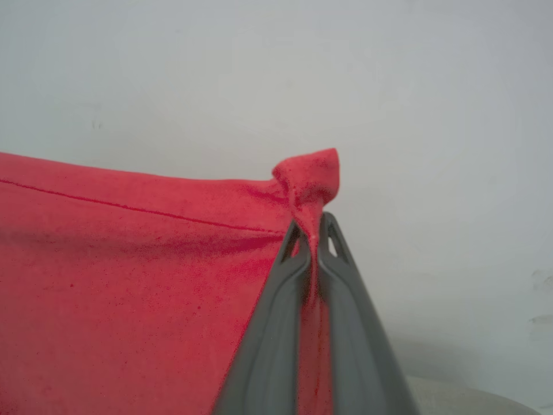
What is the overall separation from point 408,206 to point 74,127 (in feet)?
1.811

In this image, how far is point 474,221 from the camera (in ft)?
1.228

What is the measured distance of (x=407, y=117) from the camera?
0.341 m

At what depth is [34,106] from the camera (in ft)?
1.629

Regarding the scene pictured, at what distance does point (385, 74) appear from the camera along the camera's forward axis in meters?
0.326

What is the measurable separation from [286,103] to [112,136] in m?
0.297

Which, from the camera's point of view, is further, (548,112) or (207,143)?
(207,143)

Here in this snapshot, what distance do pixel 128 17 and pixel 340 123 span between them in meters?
0.312

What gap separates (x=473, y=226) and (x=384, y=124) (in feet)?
0.659

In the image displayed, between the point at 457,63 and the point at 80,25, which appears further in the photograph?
the point at 80,25

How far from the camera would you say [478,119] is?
12.48 inches

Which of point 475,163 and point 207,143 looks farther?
point 207,143

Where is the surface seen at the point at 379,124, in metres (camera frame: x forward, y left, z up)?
(0.355, -0.135, 0.110)

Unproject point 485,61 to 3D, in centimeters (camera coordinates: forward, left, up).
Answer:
(28.8, -23.8, 16.8)

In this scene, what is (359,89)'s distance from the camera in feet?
1.123

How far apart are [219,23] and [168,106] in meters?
0.139

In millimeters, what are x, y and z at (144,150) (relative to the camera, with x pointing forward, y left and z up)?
(478, 210, 93)

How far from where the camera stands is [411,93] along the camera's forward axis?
1.071 ft

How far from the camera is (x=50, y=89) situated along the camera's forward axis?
0.470 metres

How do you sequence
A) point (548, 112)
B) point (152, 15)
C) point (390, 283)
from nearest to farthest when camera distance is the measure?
point (548, 112)
point (152, 15)
point (390, 283)

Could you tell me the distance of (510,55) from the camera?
0.912 ft

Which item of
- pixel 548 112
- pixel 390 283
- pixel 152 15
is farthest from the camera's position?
pixel 390 283

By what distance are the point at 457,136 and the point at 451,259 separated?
18.7 centimetres
